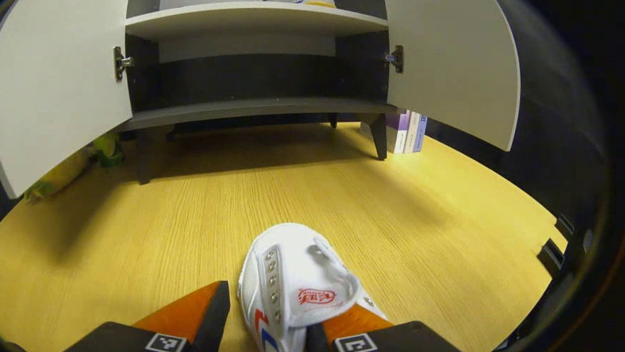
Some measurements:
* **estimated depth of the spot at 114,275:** 154 mm
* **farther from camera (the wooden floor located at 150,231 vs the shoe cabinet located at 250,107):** The shoe cabinet
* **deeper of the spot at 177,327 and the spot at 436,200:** The spot at 436,200
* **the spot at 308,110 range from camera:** 346 mm
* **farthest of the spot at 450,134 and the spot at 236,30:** The spot at 450,134
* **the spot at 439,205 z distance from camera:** 334 mm
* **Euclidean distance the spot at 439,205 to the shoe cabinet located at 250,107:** 347 mm
